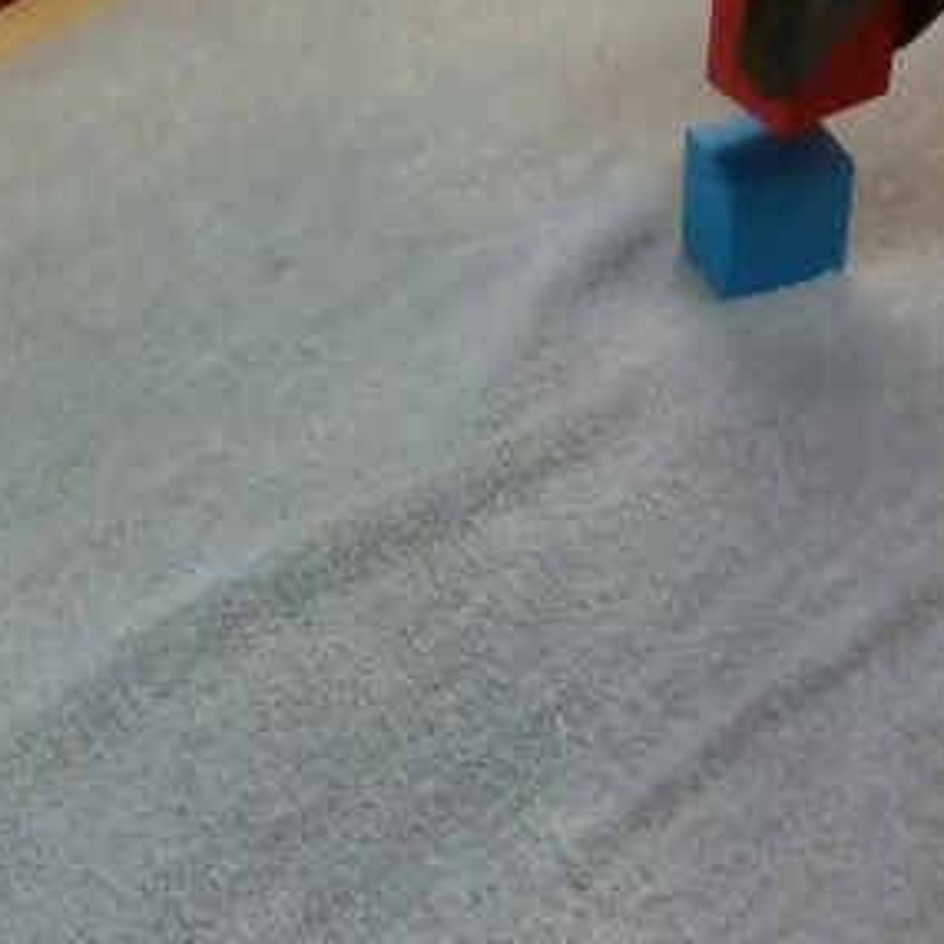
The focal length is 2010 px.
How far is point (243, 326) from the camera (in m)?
0.67
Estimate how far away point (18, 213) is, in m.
0.74
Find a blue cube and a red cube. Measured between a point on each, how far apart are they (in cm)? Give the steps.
Blue cube: at (766, 200), depth ≈ 62.1 cm
Red cube: at (852, 74), depth ≈ 58.2 cm
Offset across the image ≈ 2.9 cm
Depth offset = 62.1 − 58.2 = 3.9 cm
Distance = √(offset across the image² + depth offset²) = √(2.9² + 3.9²) = 4.9 cm
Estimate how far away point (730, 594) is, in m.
0.55
